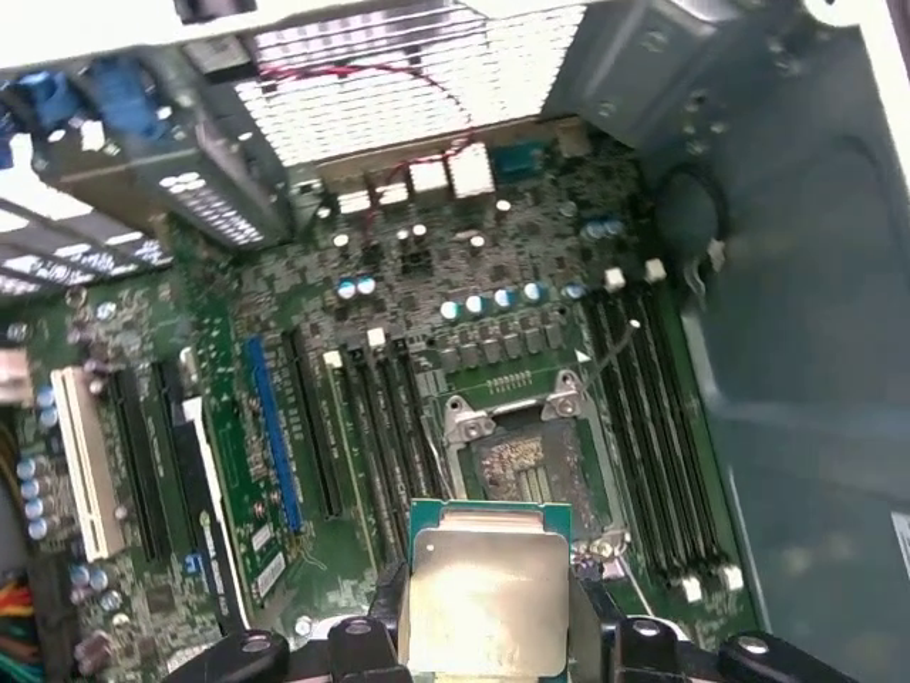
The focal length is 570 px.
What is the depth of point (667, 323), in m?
0.281
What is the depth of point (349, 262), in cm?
27.4
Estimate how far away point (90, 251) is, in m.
0.226
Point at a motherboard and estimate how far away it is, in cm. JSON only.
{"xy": [238, 427], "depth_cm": 22.1}
